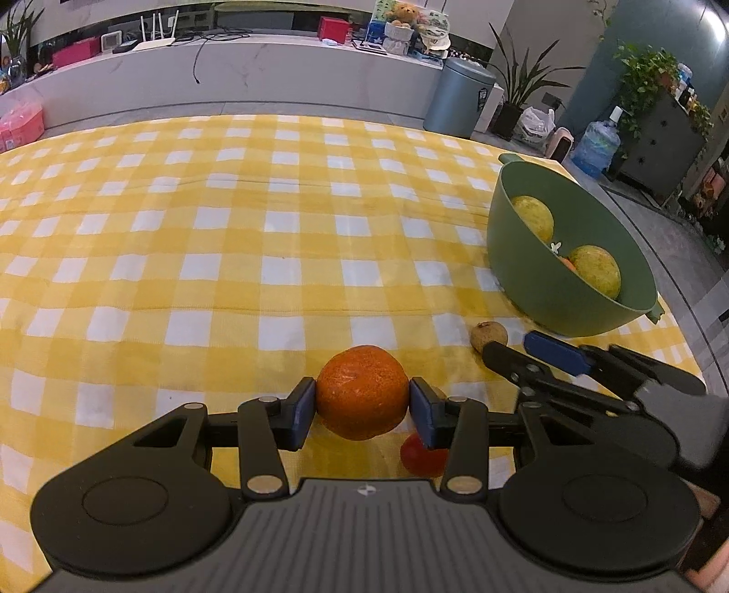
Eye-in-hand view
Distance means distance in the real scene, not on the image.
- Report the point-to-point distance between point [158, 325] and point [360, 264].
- Somewhere around 159 millimeters.
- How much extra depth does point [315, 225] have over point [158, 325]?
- I'd say 90 millimeters.
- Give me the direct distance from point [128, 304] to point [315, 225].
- 167 millimeters
